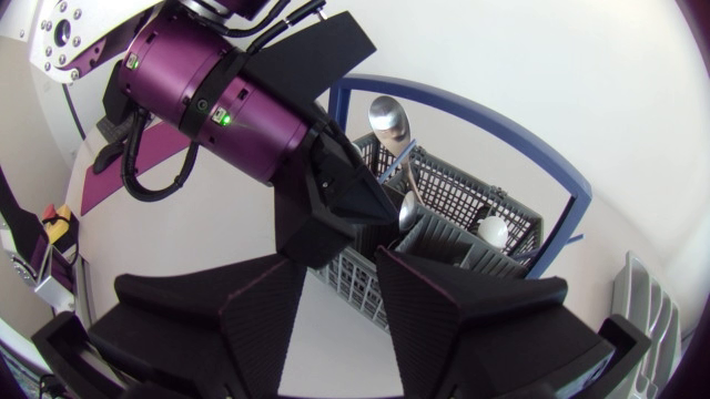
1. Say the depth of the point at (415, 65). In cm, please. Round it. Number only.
64
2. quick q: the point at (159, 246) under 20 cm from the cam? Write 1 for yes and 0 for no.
0
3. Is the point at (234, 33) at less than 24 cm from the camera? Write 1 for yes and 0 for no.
1
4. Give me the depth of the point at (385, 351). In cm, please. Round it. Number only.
22
